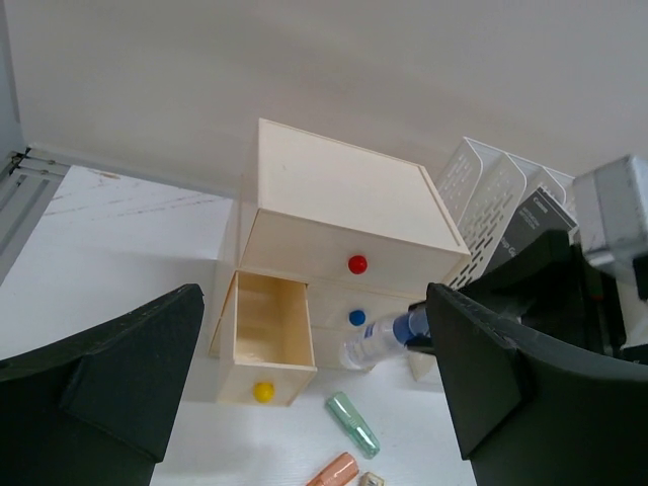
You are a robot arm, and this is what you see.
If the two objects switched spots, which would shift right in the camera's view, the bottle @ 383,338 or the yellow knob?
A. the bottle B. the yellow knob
B
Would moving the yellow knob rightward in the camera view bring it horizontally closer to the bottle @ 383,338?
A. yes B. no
A
